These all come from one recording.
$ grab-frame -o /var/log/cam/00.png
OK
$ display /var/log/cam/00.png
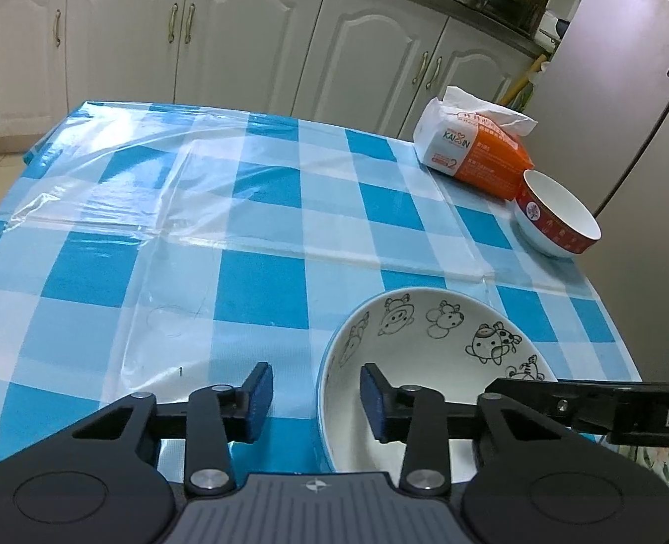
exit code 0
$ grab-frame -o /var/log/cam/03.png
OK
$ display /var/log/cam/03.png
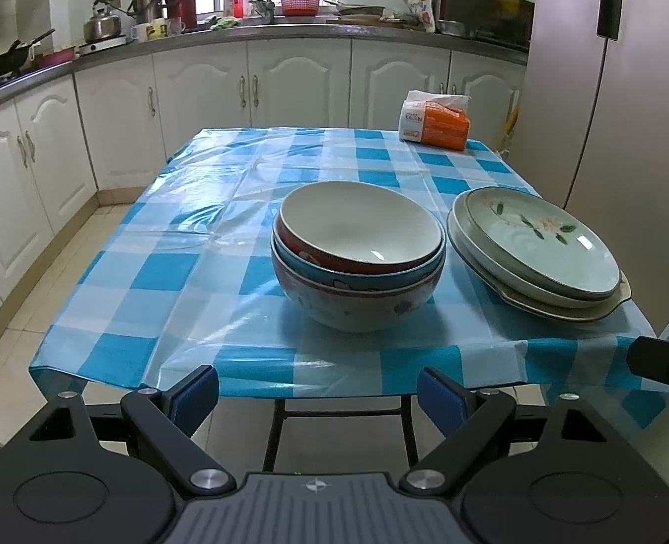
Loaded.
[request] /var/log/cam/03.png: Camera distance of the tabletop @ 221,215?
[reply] 403 millimetres
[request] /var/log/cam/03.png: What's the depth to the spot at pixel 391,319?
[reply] 245 millimetres
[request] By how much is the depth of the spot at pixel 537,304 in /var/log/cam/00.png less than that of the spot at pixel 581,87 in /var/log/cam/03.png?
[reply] 403 millimetres
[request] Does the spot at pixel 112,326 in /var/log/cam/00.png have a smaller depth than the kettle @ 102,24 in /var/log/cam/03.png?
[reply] yes
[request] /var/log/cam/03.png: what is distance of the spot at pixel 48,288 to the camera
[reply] 1079 millimetres
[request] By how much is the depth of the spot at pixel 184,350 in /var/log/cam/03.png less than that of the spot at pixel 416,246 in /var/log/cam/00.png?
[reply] 49 millimetres
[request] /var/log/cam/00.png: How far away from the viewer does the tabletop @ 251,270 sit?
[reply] 229 millimetres
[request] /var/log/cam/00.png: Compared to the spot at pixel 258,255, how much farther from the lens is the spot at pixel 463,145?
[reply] 126 millimetres
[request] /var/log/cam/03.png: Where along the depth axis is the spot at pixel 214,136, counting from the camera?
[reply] 641 millimetres
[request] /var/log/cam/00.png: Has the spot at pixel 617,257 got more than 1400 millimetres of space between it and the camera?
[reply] no
